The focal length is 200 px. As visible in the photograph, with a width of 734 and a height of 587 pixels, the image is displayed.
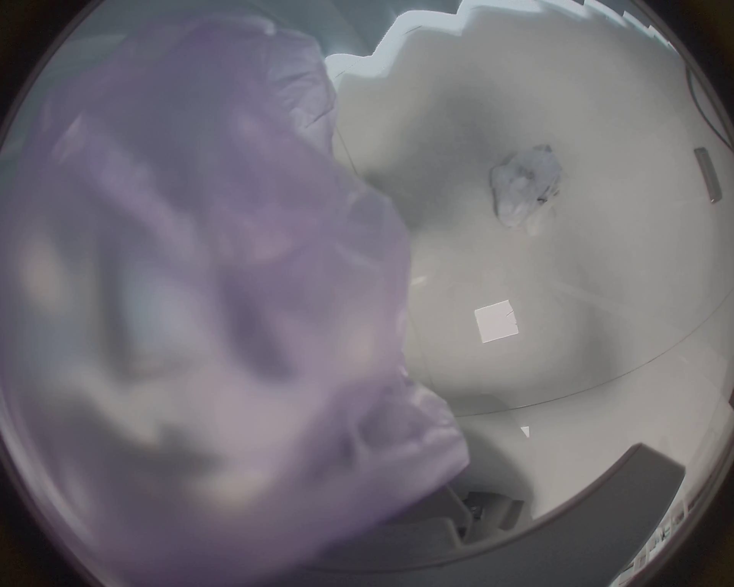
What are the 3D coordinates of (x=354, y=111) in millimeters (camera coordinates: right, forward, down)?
(-21, 298, -352)

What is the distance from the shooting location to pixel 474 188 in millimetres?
244

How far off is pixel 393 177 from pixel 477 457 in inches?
21.20

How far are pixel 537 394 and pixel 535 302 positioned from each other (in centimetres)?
15.4

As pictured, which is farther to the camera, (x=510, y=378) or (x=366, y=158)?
(x=366, y=158)

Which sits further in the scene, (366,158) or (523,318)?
(366,158)

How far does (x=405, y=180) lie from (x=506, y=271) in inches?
8.34

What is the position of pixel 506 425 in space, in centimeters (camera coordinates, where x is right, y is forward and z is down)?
(24.0, 25.5, 22.6)

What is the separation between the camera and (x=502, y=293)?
0.242 m

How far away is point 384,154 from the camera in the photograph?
0.304 m

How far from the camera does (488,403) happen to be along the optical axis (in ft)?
0.868

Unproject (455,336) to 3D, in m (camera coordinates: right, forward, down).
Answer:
(0.133, 0.276, 0.064)

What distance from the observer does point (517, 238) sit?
0.225 meters

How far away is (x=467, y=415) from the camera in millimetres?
281

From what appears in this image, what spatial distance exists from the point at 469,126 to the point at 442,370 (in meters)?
0.383

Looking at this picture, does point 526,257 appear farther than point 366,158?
No

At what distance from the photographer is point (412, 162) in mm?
287

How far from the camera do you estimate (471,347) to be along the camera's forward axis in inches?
10.54

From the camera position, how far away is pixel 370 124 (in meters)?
0.295

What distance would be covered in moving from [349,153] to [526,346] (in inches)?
17.33

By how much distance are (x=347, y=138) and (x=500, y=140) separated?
26.6 centimetres
